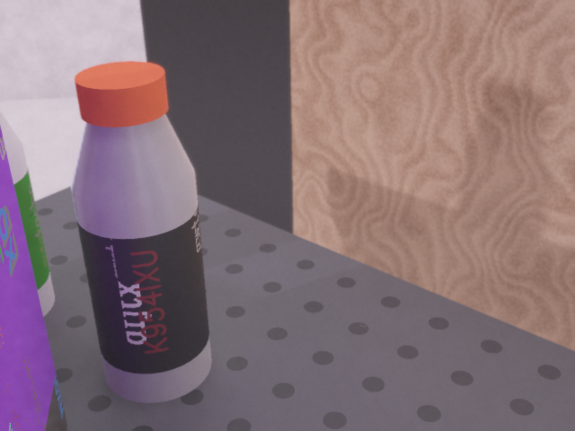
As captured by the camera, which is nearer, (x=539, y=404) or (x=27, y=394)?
(x=27, y=394)

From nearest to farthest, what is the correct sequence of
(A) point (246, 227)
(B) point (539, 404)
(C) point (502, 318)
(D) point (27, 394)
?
(D) point (27, 394) → (B) point (539, 404) → (A) point (246, 227) → (C) point (502, 318)

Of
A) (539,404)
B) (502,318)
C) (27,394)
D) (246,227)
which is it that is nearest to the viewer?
(27,394)

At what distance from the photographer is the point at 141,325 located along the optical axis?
272 millimetres

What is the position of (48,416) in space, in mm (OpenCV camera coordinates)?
(-81, 68, 249)

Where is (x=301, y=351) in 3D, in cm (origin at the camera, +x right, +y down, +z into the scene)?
(0.6, 5.9, 31.6)

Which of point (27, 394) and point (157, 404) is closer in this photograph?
point (27, 394)

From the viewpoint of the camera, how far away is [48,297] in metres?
0.343

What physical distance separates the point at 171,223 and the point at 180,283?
0.085 ft

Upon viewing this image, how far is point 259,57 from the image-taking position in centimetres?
135.3

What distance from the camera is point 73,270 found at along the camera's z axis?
1.230 ft

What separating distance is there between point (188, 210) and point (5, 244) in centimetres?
6.8

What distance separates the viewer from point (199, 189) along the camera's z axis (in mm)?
1629

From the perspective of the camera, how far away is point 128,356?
0.918 ft

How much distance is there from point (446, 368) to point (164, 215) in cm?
13.6

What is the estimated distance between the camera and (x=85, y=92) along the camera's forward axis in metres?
0.238

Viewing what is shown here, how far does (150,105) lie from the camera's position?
0.243 metres

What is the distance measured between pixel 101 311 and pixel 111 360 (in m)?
0.023

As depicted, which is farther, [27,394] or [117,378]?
[117,378]

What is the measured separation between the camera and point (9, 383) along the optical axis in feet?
0.673

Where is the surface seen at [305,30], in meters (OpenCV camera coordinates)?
(0.014, -0.147, 0.585)

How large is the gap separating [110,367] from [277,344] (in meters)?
0.072

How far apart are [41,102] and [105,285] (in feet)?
7.419
